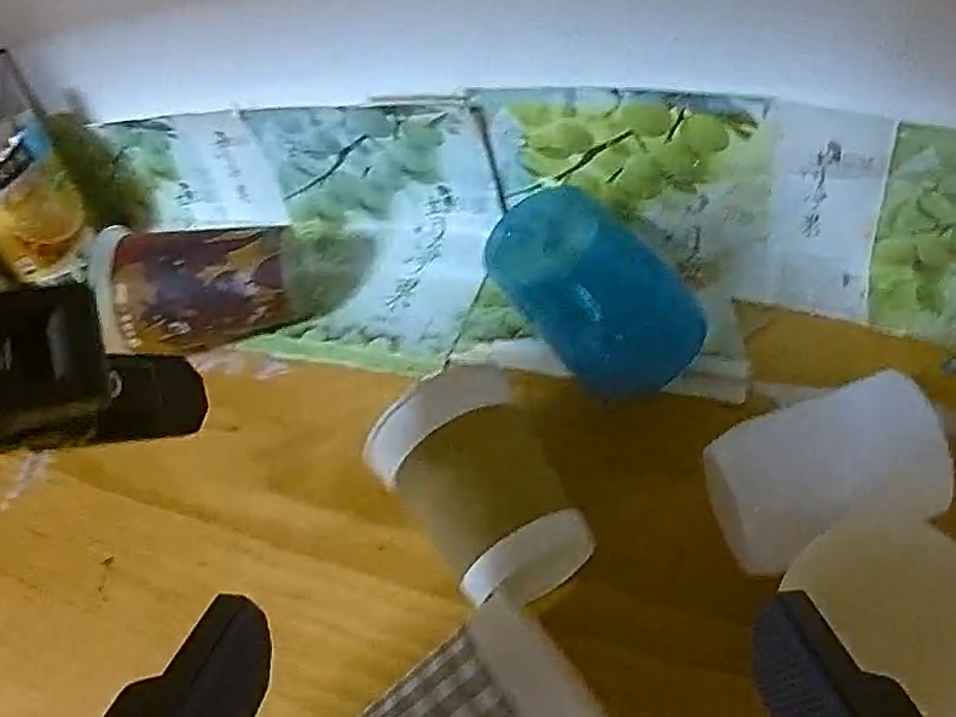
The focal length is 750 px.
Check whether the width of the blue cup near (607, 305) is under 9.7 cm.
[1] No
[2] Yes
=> [2]
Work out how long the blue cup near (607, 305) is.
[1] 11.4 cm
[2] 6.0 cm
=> [1]
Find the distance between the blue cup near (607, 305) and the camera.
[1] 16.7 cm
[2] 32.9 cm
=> [2]
